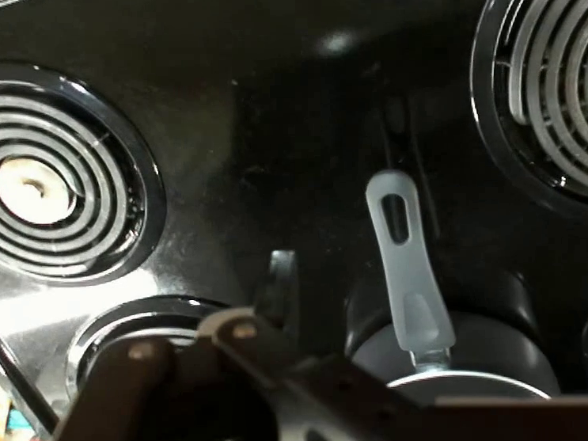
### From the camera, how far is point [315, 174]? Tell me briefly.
425 mm from the camera.

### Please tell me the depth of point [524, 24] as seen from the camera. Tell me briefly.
Roughly 345 mm from the viewpoint.

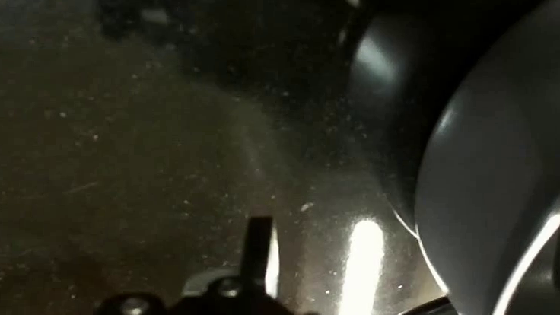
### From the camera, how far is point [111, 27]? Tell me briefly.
181 mm from the camera.

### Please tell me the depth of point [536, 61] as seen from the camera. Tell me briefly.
Roughly 182 mm from the viewpoint.

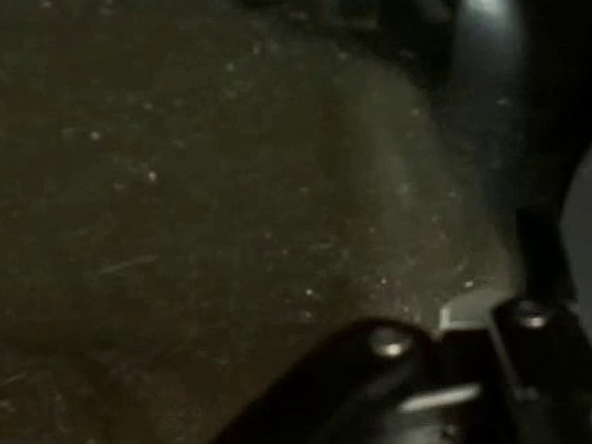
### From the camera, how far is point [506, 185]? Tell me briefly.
202 mm from the camera.

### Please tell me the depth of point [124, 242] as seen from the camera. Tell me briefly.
Roughly 200 mm from the viewpoint.

